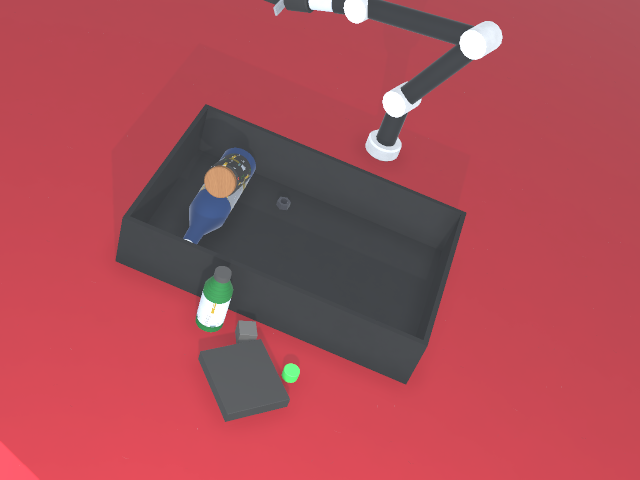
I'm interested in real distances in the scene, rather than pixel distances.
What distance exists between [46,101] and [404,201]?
811 millimetres

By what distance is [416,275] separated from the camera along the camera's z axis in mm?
1979

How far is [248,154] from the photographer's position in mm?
1993

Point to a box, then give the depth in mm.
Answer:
[243,379], 1651 mm

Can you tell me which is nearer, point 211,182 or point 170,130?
point 211,182

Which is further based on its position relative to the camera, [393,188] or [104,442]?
[393,188]

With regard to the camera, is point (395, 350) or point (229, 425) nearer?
point (229, 425)

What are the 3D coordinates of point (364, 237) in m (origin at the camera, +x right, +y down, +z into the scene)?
(0.096, -0.005, 2.018)

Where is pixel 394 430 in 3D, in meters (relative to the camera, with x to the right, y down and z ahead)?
(0.134, 0.343, 1.691)

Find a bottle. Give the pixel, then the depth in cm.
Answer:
(215, 300), 167.2 cm

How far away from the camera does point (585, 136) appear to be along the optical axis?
252.7cm

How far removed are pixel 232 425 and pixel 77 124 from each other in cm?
80.0

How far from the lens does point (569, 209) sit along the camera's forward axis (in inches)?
89.92

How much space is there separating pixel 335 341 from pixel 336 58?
980 mm

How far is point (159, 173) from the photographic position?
181.6 centimetres

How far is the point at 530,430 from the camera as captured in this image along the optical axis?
177.4 centimetres

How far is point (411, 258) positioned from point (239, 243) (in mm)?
375

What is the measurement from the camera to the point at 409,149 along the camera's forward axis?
2.281 meters

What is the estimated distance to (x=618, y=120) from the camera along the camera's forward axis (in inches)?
103.49
